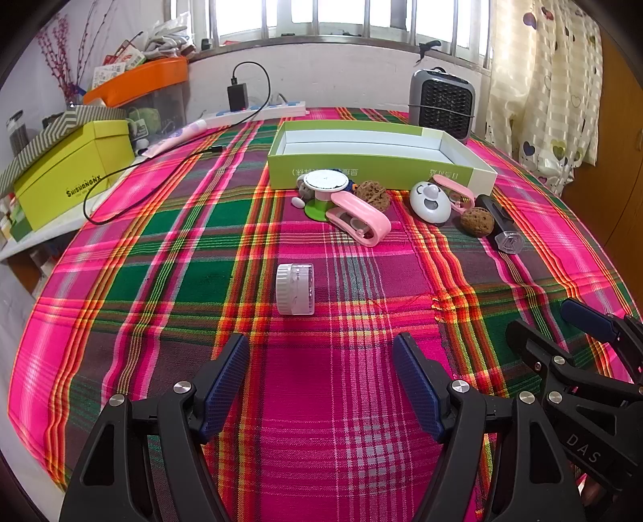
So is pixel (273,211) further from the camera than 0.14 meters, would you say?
yes

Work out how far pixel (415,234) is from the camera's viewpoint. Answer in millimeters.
about 181 millimeters

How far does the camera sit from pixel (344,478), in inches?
about 3.0 inches

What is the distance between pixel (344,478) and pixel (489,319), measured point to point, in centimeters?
about 12.3 centimeters

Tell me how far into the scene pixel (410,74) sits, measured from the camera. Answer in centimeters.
about 50.8 centimeters

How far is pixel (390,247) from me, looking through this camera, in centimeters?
about 17.1 centimeters

